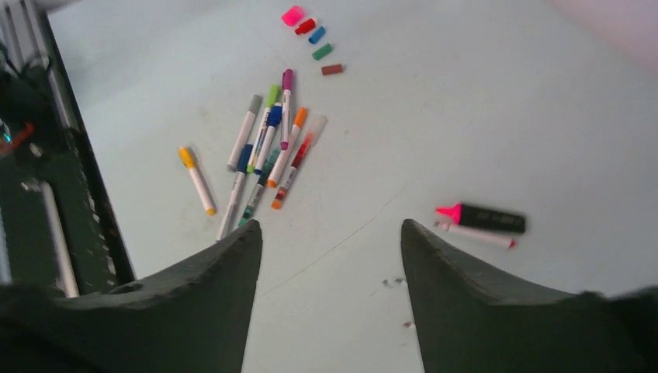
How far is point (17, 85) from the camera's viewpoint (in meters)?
0.48

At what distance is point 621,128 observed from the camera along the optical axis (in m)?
0.41

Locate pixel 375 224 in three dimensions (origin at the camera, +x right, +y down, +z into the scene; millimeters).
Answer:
(52, 44, 398)

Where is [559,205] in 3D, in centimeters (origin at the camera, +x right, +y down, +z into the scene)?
(26.4, 2.2, 38.4)

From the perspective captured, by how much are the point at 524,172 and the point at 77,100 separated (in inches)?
26.18

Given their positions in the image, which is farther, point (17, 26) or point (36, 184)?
point (17, 26)

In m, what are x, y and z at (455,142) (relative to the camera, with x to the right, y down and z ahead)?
(0.160, -0.057, 0.430)

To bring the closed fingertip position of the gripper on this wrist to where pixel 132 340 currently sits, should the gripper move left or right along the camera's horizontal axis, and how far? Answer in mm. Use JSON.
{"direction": "left", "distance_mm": 32}

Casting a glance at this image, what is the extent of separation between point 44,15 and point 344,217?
2.323ft

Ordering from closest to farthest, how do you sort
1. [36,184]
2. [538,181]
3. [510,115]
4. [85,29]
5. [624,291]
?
[624,291]
[538,181]
[510,115]
[36,184]
[85,29]

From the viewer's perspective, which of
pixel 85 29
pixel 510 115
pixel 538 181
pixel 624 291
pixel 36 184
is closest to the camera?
pixel 624 291

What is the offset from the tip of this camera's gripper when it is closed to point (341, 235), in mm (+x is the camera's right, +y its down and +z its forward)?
(12, 39, 248)

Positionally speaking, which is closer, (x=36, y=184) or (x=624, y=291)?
(x=624, y=291)

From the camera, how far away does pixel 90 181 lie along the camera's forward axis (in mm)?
466

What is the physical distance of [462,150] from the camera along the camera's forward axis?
0.42 m

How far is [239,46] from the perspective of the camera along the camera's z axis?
21.24 inches

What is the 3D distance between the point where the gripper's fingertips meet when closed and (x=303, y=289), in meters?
0.25

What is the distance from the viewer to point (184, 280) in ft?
0.27

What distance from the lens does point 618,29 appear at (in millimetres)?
453

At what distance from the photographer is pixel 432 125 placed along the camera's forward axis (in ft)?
1.46

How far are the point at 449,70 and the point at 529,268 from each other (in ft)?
0.94

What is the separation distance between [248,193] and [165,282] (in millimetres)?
357

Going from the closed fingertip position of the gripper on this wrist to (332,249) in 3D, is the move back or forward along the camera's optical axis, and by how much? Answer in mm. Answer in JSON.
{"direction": "forward", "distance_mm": 243}

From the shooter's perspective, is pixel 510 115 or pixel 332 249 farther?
pixel 510 115

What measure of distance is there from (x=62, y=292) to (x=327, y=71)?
17.60 inches

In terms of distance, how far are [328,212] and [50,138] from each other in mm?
439

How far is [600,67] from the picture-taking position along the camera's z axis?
454mm
